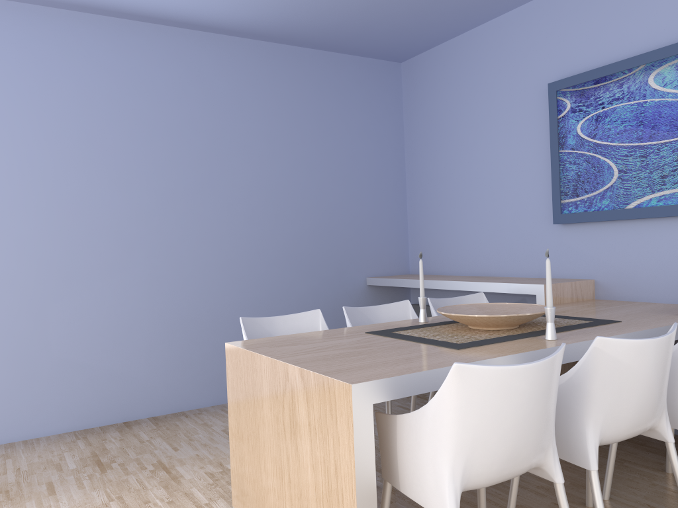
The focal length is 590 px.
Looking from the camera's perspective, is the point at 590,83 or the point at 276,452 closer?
the point at 276,452

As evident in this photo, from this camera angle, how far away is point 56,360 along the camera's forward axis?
12.1 feet

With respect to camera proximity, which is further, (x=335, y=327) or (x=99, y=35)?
(x=335, y=327)

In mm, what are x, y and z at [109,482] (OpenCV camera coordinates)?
(-1122, 1119, 2871)

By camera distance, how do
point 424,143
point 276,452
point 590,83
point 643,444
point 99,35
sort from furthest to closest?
point 424,143 → point 99,35 → point 590,83 → point 643,444 → point 276,452

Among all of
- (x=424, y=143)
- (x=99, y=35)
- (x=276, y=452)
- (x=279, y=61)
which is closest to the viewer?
(x=276, y=452)

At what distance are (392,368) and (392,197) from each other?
3.37 m

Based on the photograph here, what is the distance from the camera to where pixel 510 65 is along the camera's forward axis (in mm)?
4104

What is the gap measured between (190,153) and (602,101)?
8.86ft

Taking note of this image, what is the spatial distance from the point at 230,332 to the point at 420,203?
193cm

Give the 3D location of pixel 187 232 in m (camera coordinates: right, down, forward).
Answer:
(-1.07, -0.15, 4.14)

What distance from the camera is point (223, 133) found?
14.1ft

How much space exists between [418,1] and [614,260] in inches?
81.2

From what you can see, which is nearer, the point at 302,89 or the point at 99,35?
the point at 99,35

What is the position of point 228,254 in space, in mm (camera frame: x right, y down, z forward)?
(-812, 2, 4299)

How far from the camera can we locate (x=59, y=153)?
3.73 metres

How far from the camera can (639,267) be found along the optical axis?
3354 millimetres

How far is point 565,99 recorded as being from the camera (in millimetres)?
3653

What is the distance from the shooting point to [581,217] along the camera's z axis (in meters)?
3.59

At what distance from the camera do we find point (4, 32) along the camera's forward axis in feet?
11.7

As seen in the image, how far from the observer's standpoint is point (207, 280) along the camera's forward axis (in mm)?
4216

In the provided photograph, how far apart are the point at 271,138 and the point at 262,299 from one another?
4.03 ft

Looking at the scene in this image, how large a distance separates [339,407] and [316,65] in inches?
141
